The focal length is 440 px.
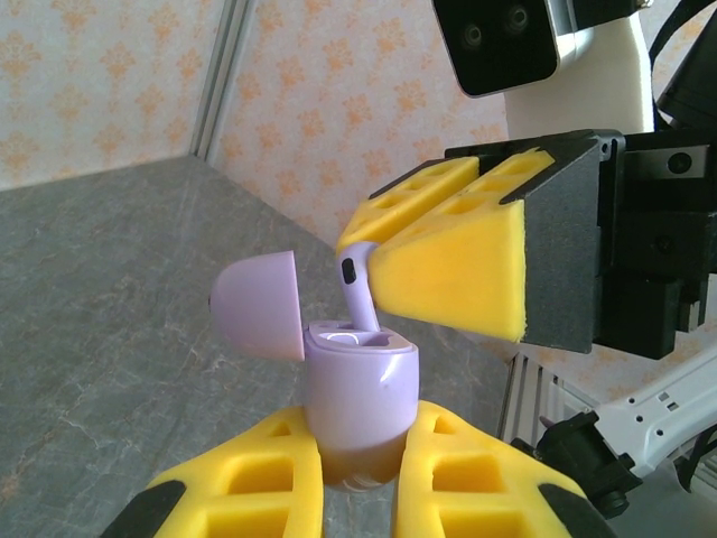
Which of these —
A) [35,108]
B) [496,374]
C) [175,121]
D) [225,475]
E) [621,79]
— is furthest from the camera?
[175,121]

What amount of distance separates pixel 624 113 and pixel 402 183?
0.076 m

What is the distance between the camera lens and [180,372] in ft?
1.523

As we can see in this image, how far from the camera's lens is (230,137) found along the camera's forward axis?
0.866 meters

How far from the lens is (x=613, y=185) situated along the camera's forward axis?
129 mm

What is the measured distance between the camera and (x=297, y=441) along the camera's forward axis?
0.074 metres

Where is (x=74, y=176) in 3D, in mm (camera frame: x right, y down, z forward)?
(-412, -138, 646)

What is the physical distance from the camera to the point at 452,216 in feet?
0.353

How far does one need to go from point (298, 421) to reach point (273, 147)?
0.811m

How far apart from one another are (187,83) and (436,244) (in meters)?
0.809

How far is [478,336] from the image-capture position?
2.605 ft

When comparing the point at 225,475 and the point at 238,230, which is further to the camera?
the point at 238,230

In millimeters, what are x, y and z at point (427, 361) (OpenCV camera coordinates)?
(110, 135, 653)

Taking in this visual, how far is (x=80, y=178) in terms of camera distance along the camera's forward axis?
64.8 centimetres

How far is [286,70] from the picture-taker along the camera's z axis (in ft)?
2.523

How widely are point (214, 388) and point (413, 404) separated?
43.1 centimetres

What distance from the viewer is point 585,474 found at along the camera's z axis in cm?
41.7

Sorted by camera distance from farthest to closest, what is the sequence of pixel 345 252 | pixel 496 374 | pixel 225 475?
1. pixel 496 374
2. pixel 345 252
3. pixel 225 475

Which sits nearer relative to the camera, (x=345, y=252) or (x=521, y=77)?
(x=345, y=252)

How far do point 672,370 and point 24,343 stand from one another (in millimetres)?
620

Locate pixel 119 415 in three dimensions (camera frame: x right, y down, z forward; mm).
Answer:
(-215, 133, 402)

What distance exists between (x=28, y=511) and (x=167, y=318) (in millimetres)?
227
